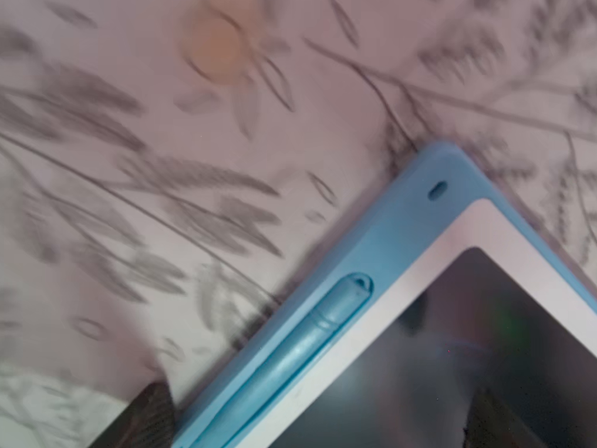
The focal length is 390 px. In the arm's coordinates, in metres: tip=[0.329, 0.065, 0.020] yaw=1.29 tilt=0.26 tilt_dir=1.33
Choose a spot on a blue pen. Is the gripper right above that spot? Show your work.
Blue pen: pixel (314, 331)
Where the gripper would land: (326, 384)
Gap right in the picture ≈ -0.003 m
Gap up in the picture ≈ 0.016 m
Picture right, in the arm's axes = (cos(yaw), sin(yaw)) = (cos(1.29), sin(1.29)) = (0.277, 0.961)
Picture up, in the arm's axes = (-sin(yaw), cos(yaw)) = (-0.961, 0.277)
Move = gap right × picture right + gap up × picture up = -0.003 × (0.277, 0.961) + 0.016 × (-0.961, 0.277) = (-0.016, 0.002) m
Goal = tip + move = (0.329, 0.065) + (-0.016, 0.002) = (0.313, 0.067) m
Length of the move = √((-0.016)² + 0.002²) = 0.016 m
Lined up (within 0.02 m)? 0.016 < 0.02, so yes
